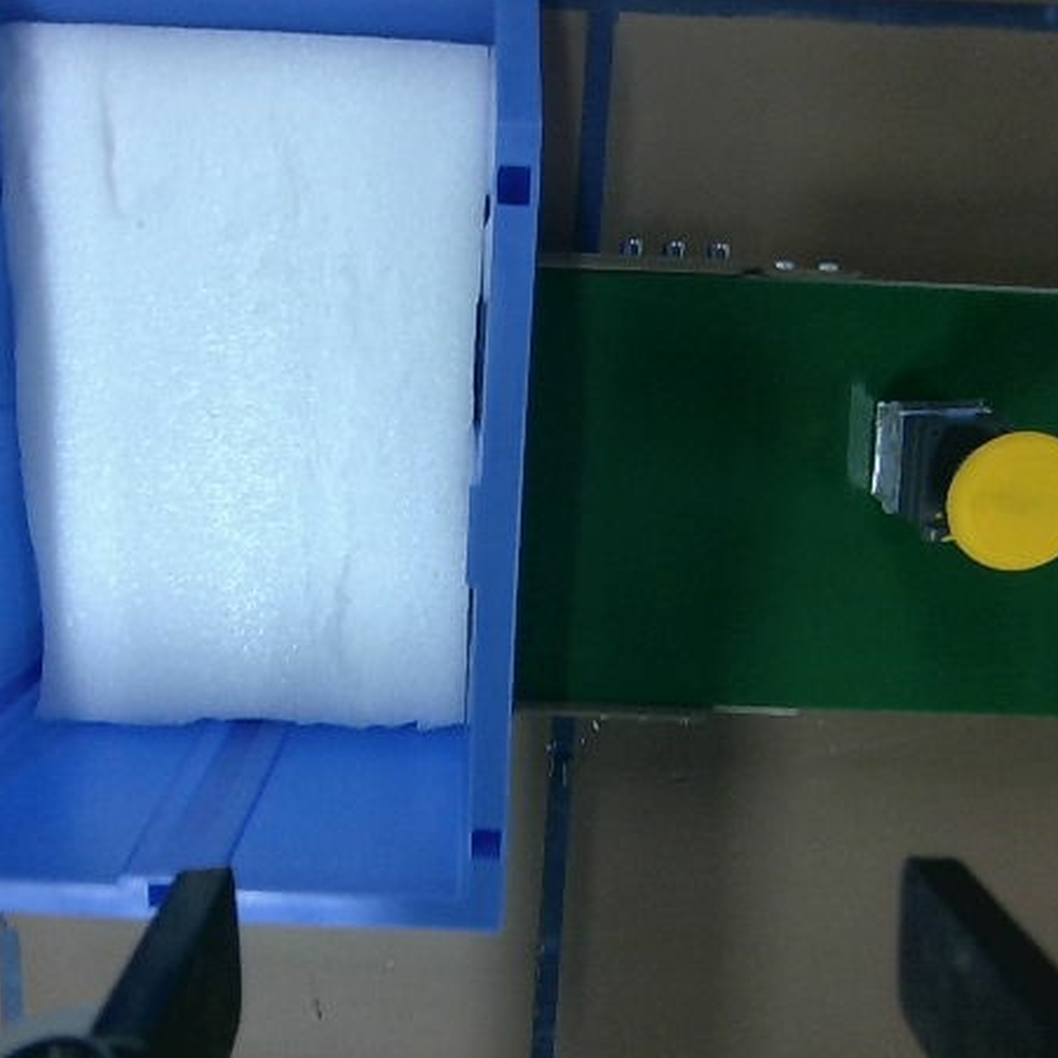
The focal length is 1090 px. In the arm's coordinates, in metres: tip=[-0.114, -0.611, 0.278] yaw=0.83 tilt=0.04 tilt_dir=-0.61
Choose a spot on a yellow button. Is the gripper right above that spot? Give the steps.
Yellow button: pixel (1023, 489)
Spot straight below the gripper: (520, 621)
Gap right in the picture ~ 0.138 m
Gap up in the picture ~ 0.036 m
Picture right, in the arm's axes = (cos(yaw), sin(yaw)) = (cos(0.83), sin(0.83)) = (0.675, 0.738)
Picture up, in the arm's axes = (-sin(yaw), cos(yaw)) = (-0.738, 0.675)
Move = gap right * picture right + gap up * picture up = 0.138 * (0.675, 0.738) + 0.036 * (-0.738, 0.675) = (0.067, 0.126) m
New position = tip + move = (-0.114, -0.611) + (0.067, 0.126) = (-0.047, -0.485) m
Distance to move = sqrt(0.067**2 + 0.126**2) = 0.143 m
Lined up (within 0.02 m)? 0.143 >= 0.02, so no
